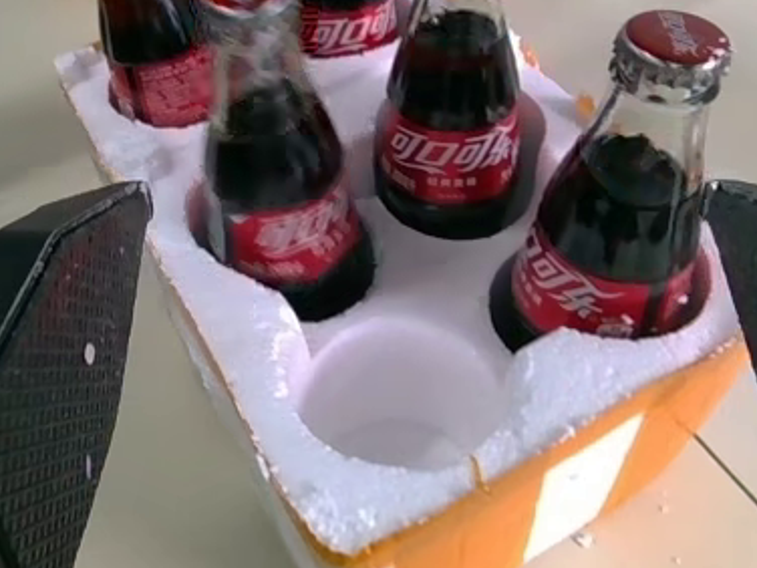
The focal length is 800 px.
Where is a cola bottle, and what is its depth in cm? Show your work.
Location: (607, 262)
Endpoints: (578, 328), (725, 37)
Apparent size = sqrt((725 - 578)**2 + (328 - 37)**2) = 326 px
Real size ~ 9.4 cm
Depth = focal length * real size / apparent size = 800 * 9.4 / 326 = 23.1 cm
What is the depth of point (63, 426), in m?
0.072
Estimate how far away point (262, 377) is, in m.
0.232
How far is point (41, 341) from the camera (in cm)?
6.9
